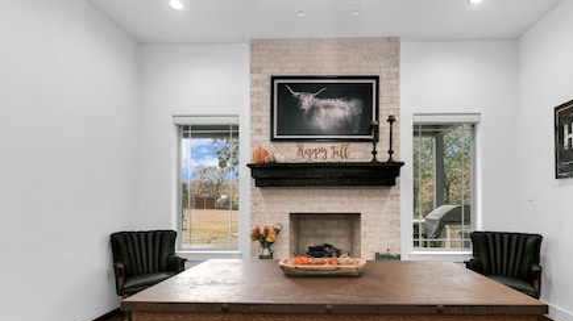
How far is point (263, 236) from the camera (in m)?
3.969
